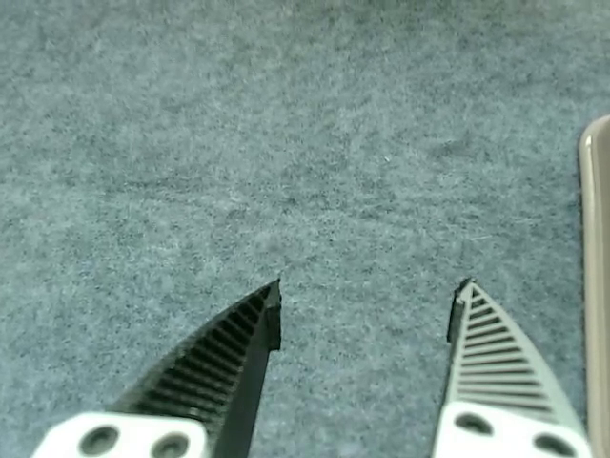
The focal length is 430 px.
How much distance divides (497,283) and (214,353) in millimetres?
113

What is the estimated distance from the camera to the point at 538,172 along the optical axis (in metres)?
0.17

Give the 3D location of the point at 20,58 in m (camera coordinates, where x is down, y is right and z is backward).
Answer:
(-0.092, -0.153, -0.231)

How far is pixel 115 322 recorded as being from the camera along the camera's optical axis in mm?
174

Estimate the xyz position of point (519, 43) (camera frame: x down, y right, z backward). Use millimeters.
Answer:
(-84, 98, -196)

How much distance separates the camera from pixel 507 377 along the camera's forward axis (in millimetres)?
82

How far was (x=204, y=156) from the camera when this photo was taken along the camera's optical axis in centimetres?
19.6

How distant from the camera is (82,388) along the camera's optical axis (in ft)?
0.55

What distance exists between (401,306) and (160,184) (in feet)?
0.38

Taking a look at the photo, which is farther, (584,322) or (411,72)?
(411,72)

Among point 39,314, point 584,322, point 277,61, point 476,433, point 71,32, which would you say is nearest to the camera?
point 476,433

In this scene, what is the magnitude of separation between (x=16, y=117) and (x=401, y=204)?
19.5 cm

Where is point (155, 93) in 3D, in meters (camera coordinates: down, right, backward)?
(-0.066, -0.073, -0.212)

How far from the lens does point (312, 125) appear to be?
194 millimetres

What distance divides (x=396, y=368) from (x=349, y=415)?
23mm

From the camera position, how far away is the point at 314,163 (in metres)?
0.19

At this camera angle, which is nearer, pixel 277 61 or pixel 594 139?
pixel 594 139

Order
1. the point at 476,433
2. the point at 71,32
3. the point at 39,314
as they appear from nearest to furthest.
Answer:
the point at 476,433, the point at 39,314, the point at 71,32

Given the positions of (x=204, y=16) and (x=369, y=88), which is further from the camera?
(x=204, y=16)

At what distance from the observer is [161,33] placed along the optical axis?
22.5cm

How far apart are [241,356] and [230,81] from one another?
5.95 inches

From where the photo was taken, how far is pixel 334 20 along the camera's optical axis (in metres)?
0.21

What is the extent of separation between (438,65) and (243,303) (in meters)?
0.15
